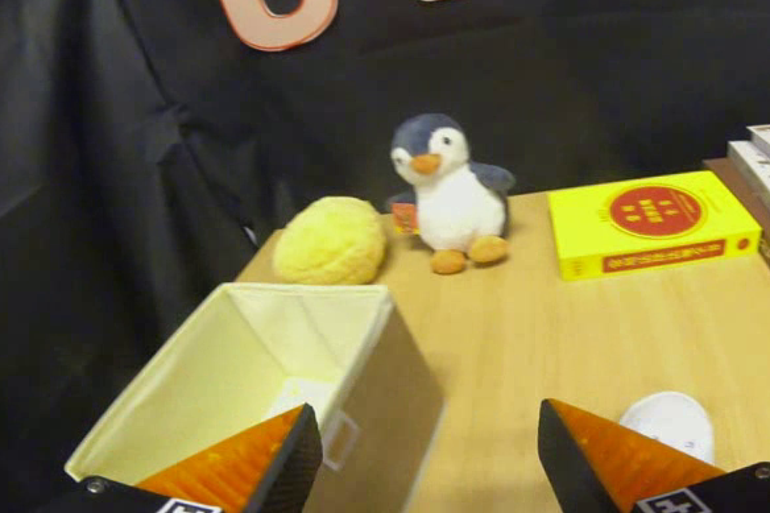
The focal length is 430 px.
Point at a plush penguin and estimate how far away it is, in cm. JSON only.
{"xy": [451, 194], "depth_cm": 54.9}
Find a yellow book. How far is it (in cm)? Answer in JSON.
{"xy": [653, 224], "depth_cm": 48.5}
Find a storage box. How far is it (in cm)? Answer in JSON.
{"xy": [264, 402], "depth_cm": 40.6}
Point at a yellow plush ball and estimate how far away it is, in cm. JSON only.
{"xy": [328, 241], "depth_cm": 55.7}
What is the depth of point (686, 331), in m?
0.368
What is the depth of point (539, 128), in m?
0.726
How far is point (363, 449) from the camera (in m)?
0.251
